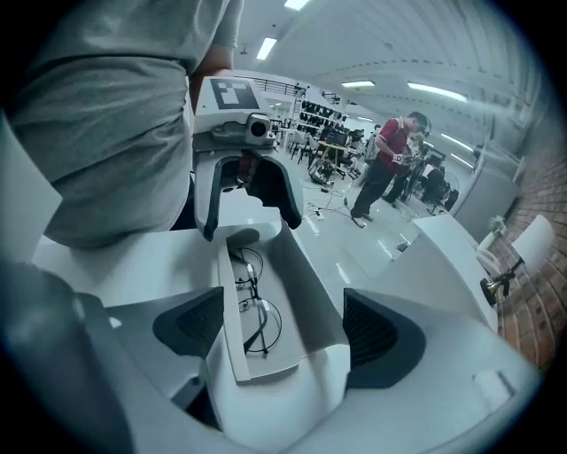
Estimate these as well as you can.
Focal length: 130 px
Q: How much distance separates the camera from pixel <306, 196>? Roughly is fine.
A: 79 in
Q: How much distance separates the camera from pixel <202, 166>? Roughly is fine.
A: 4 in
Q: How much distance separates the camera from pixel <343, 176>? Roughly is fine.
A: 127 in
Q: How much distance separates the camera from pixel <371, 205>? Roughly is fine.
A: 88 in
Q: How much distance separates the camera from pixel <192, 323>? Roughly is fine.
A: 2 in
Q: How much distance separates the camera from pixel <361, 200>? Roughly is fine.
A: 61 in
